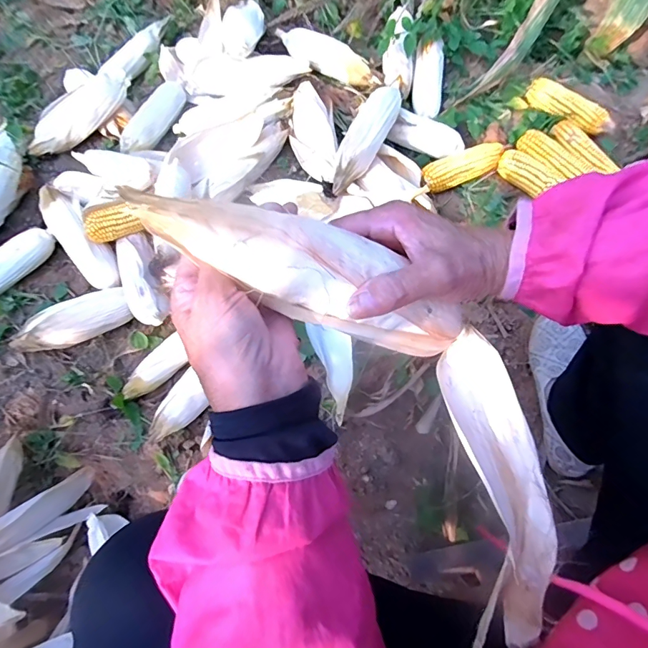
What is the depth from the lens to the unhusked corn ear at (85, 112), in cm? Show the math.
Edges: (28, 154), (125, 74)
Real span across the view ≈ 24.1 cm
Span in pixels = √((125 - 28)² + (154 - 74)²) = 126 px
Focal length ≈ 430 px
Distance from the camera = focal length × real span / span in pixels = 430 × 24.1 / 126 = 82.2 cm
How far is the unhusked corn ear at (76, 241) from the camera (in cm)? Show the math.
Edges: (43, 186), (114, 286)
Real span across the view ≈ 22.2 cm
Span in pixels = √((114 - 43)² + (286 - 186)²) = 123 px
Distance from the camera = focal length × real span / span in pixels = 430 × 22.2 / 123 = 77.6 cm
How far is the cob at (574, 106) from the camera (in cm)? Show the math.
Edges: (527, 87), (613, 126)
Real span across the view ≈ 17.0 cm
Span in pixels = √((613 - 527)² + (126 - 87)²) = 94 px
Distance from the camera = focal length × real span / span in pixels = 430 × 17.0 / 94 = 77.8 cm
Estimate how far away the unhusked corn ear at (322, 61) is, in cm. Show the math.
Edges: (275, 30), (380, 82)
Real span across the view ≈ 22.9 cm
Span in pixels = √((380 - 275)² + (82 - 30)²) = 117 px
Distance from the camera = focal length × real span / span in pixels = 430 × 22.9 / 117 = 84.2 cm
